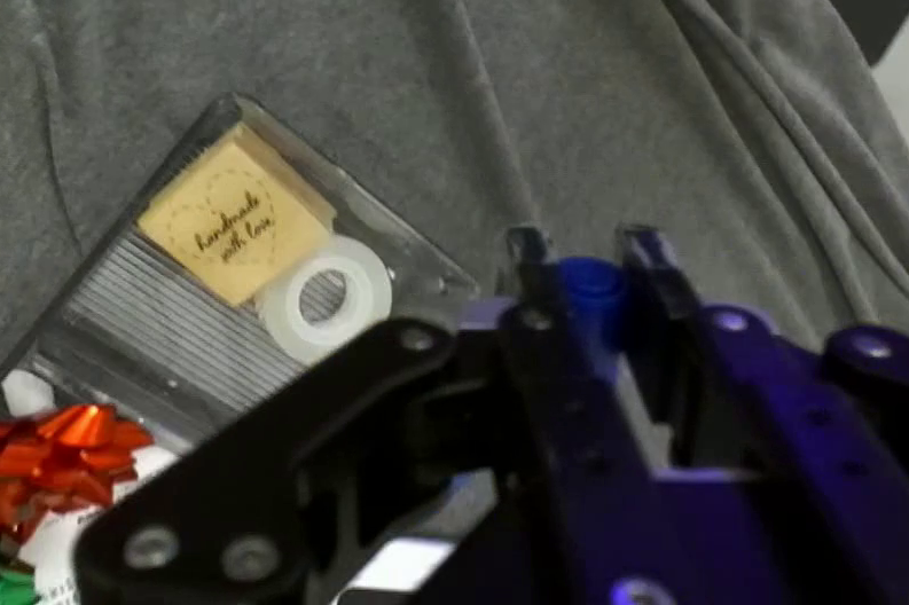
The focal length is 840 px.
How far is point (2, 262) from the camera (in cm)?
30.2
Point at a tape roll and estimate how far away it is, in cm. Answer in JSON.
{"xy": [308, 339], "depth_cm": 33.9}
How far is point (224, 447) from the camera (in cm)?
9.6
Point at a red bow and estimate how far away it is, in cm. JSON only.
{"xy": [39, 465], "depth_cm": 24.9}
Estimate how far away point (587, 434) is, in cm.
9.3
